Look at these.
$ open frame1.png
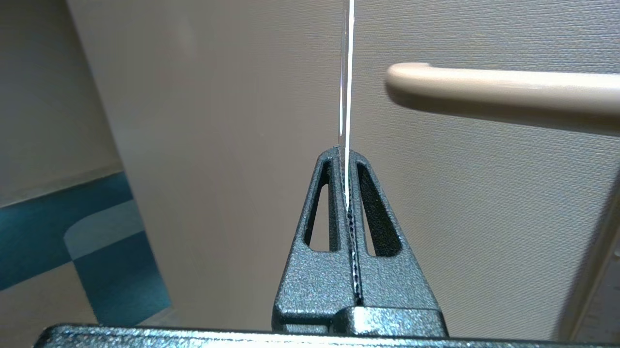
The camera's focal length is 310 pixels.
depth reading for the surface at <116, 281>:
1405 millimeters
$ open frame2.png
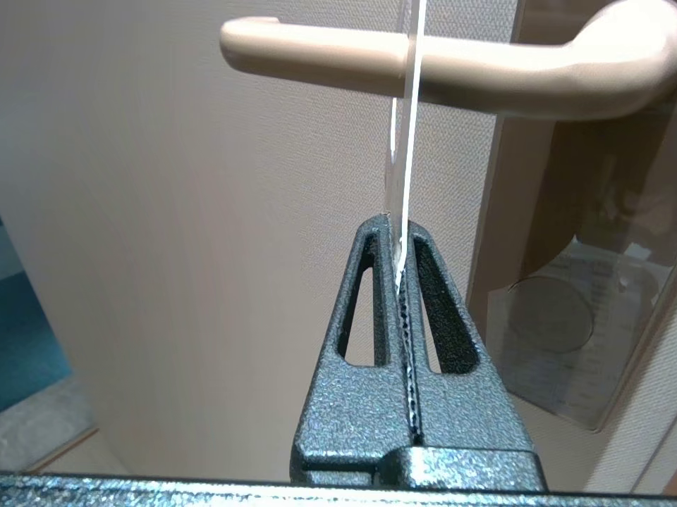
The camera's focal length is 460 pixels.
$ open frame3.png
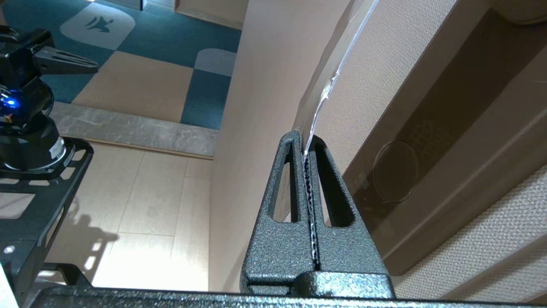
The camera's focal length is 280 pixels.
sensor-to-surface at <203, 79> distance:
1872 millimeters
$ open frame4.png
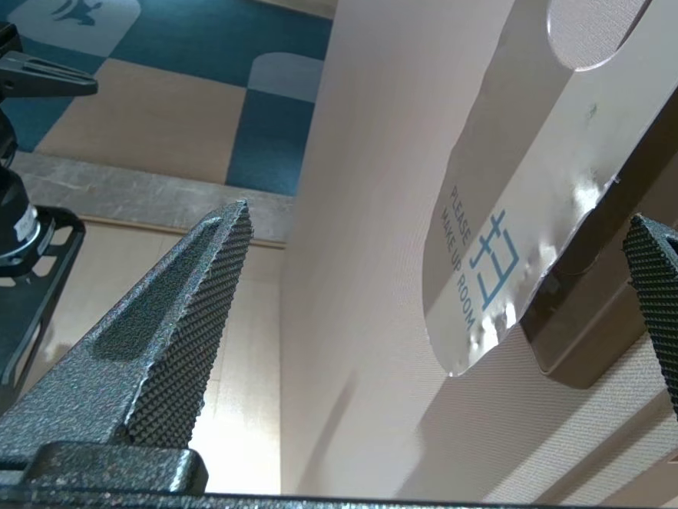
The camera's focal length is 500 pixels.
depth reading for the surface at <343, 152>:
722 millimeters
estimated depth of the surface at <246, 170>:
1634 millimeters
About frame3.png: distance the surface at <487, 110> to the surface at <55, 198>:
582 millimeters
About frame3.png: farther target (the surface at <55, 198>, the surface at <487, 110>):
the surface at <55, 198>
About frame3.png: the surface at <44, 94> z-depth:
441 millimeters
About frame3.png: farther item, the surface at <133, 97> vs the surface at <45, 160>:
the surface at <133, 97>
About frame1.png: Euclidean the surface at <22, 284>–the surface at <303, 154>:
1815 millimeters
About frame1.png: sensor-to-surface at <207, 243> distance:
547 millimeters
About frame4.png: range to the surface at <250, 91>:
1990 millimeters
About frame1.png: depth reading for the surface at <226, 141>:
378 millimeters
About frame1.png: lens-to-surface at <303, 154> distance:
287 millimeters
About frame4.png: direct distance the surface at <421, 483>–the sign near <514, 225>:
252 millimeters
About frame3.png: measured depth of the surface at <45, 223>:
425 millimeters
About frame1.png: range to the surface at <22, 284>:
1418 millimeters
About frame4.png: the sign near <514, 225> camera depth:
141 millimeters
